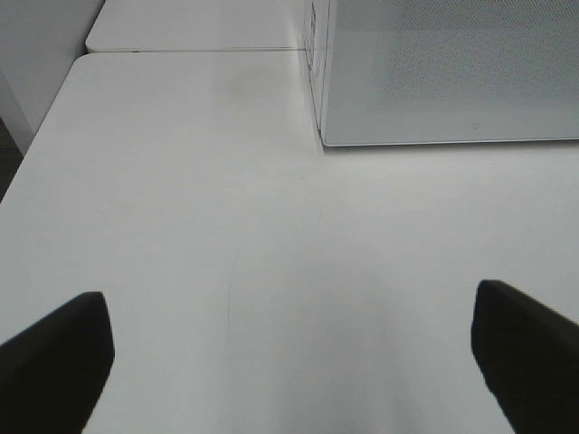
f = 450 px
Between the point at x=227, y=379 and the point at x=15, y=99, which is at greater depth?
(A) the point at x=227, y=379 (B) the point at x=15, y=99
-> B
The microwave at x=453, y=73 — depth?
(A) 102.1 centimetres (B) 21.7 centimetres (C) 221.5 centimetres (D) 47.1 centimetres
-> D
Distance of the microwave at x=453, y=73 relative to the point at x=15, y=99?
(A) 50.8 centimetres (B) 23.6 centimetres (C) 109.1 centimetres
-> A
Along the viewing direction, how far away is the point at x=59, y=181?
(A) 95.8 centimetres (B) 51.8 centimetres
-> B
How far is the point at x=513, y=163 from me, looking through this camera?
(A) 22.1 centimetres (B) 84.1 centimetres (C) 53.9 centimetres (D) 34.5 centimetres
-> C
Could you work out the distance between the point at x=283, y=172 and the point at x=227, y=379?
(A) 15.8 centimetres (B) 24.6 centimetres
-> B
